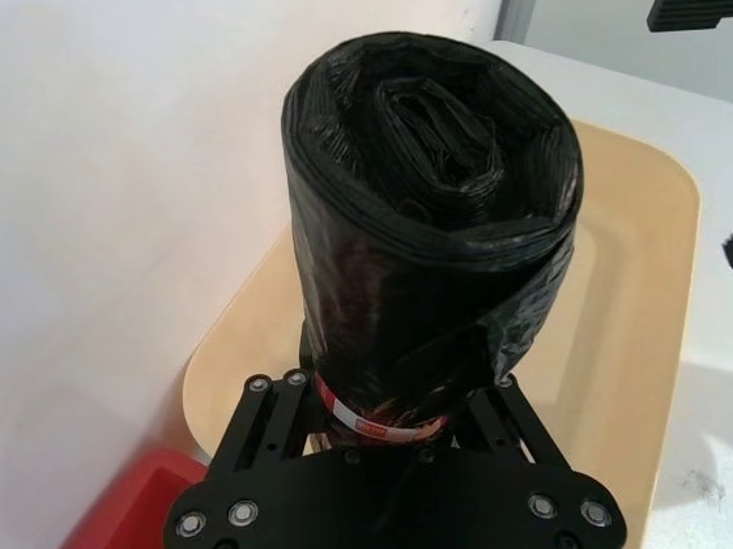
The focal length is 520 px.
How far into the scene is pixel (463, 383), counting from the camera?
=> 9.9 cm
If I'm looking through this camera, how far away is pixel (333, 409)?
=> 12.7 cm
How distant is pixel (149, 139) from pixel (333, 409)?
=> 15.2 cm
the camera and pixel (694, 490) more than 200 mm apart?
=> yes
